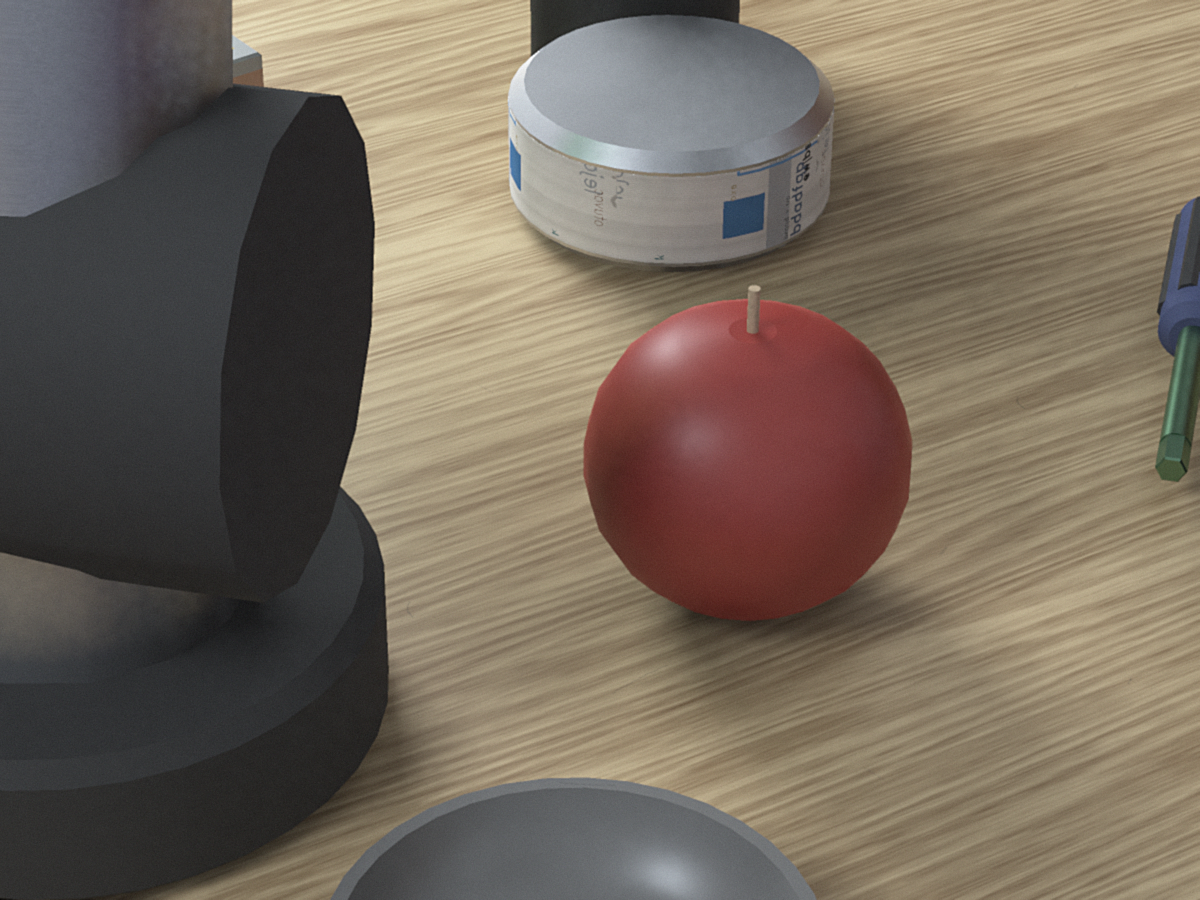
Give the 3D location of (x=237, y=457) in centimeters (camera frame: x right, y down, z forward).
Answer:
(-6.4, 0.1, 53.0)

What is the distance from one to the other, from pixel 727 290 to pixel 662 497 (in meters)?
0.158

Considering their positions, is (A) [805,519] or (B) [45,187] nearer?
(B) [45,187]

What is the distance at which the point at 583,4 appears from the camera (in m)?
0.831

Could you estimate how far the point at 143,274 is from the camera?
519 mm

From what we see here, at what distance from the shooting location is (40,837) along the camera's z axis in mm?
562

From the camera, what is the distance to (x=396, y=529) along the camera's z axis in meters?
0.677

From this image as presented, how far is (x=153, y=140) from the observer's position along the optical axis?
0.530 m

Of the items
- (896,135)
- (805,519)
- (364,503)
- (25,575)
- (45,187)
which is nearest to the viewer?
(45,187)

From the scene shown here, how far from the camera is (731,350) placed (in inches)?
24.42

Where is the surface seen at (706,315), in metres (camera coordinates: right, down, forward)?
(0.022, -0.028, 0.633)

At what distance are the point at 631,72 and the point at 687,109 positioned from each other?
0.98 inches

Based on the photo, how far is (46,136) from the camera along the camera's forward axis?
1.705ft

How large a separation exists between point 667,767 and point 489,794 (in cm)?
5.2

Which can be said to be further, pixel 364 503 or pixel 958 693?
pixel 364 503

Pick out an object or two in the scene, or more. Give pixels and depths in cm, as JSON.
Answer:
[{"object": "can", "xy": [670, 142], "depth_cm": 75.5}]

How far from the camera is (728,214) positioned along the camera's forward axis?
75.9cm
